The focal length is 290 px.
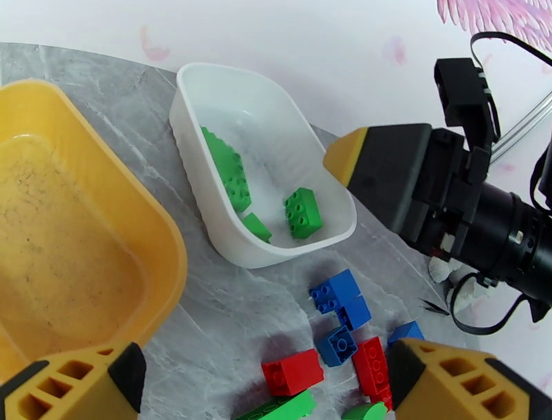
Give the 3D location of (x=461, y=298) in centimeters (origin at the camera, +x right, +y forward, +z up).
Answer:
(37.2, 44.4, -15.8)

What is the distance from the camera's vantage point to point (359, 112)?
0.481 meters

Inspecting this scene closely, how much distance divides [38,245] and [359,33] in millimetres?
462

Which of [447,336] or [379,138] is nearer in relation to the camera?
[379,138]

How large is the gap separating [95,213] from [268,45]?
31.4 cm

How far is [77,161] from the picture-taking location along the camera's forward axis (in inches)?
7.93

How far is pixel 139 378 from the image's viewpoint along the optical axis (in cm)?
8.4

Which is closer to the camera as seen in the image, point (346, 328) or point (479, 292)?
point (346, 328)

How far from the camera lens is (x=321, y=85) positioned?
426mm

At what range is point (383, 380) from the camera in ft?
0.881

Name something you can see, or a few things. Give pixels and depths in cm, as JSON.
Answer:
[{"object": "white dish", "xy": [207, 200], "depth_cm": 24.8}]

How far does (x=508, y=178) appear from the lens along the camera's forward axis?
21.46 inches

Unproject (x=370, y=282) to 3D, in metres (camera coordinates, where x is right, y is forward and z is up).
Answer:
(0.138, 0.366, -0.088)

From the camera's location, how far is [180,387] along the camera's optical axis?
18.5 centimetres

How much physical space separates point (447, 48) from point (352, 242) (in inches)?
14.87

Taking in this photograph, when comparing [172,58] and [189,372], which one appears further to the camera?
[172,58]

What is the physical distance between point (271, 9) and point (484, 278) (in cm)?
37.9

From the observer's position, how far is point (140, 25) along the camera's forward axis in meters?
0.293
